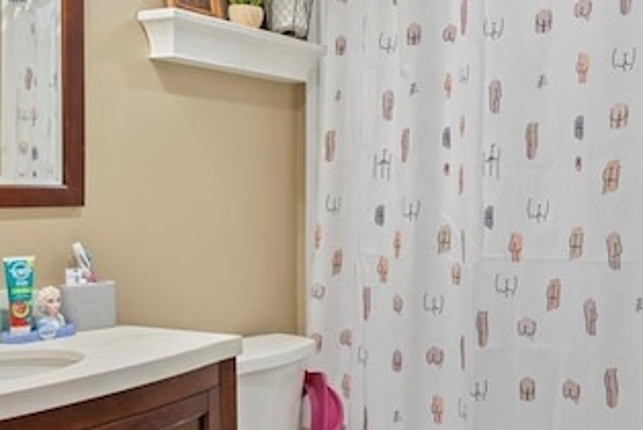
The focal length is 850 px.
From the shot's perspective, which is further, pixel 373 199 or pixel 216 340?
pixel 373 199

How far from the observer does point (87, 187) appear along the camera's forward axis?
2076 mm

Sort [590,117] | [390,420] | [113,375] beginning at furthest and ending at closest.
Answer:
[390,420] → [590,117] → [113,375]

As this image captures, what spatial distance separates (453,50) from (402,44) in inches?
6.7

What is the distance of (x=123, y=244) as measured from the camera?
2161 millimetres

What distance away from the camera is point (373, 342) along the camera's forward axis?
8.11 feet

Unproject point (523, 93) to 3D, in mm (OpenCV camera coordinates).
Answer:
(522, -315, 2166)

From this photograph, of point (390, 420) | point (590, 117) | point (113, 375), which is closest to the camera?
point (113, 375)

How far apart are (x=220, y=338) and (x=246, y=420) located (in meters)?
0.55

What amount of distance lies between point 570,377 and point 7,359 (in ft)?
4.27

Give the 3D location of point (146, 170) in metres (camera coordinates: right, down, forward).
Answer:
(-0.45, -0.11, 2.22)

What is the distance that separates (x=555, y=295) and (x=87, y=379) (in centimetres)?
121

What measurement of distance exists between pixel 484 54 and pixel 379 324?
2.69ft

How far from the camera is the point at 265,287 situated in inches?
103

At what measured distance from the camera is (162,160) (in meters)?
2.27

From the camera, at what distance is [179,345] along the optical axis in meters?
1.65

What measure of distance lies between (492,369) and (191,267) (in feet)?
2.80

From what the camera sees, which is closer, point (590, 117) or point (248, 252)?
point (590, 117)

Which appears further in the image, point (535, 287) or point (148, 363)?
point (535, 287)

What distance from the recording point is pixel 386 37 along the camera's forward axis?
245cm

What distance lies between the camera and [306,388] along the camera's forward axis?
2437mm

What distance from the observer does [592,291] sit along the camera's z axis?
80.9 inches

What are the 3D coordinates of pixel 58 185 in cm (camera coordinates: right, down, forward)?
(-60, -7, 200)
